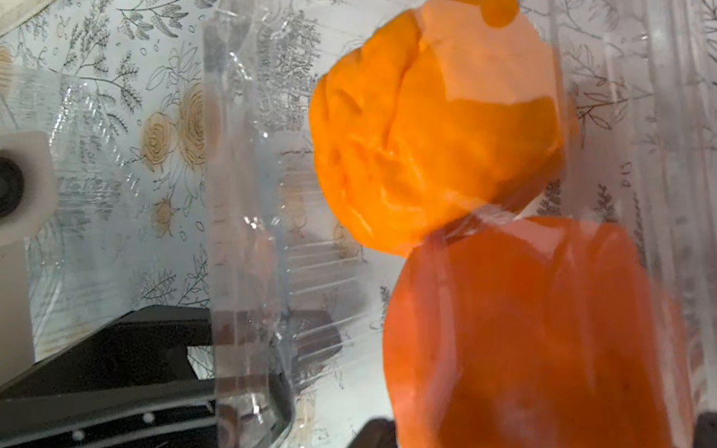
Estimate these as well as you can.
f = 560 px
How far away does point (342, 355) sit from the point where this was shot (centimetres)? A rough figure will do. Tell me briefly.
From the lens, point (342, 355) is about 25 centimetres away.
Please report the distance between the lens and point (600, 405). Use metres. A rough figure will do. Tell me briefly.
The distance from the camera to point (600, 405) is 0.10 metres.
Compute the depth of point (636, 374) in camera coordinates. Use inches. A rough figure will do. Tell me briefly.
Point (636, 374) is at a depth of 4 inches.
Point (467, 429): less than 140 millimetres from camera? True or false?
True
